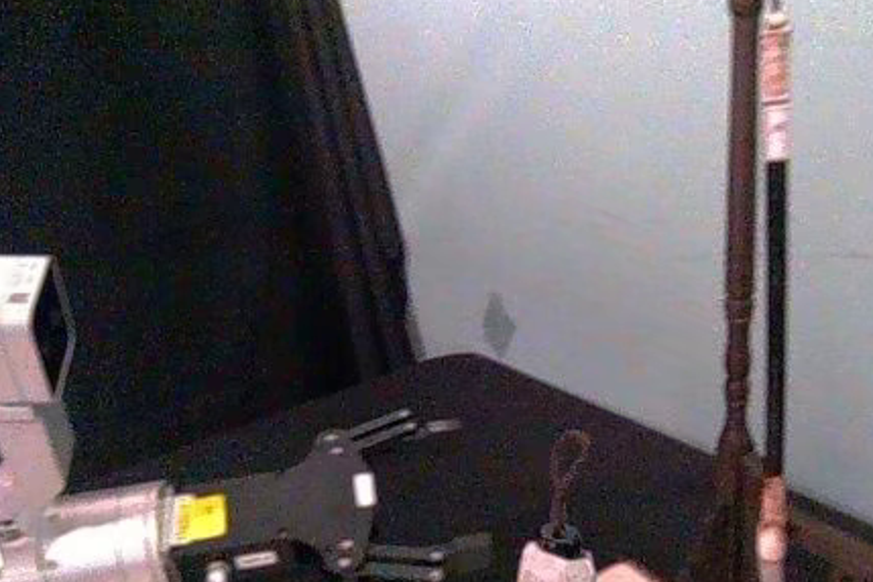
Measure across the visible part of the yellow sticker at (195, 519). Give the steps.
Actual span ≈ 2.4 cm
Endpoints: (176, 519), (226, 519)
Apparent span = 226 - 176 = 50 px
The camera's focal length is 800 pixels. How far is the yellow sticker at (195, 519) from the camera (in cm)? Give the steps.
Distance from the camera = focal length · actual span / apparent span = 800 · 2.4 / 50 = 38.4 cm
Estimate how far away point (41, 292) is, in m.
0.28
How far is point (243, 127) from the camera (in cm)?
89.9
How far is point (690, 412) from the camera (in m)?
0.65
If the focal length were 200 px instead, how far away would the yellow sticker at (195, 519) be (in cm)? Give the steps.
Distance from the camera = focal length · actual span / apparent span = 200 · 2.4 / 50 = 9.6 cm
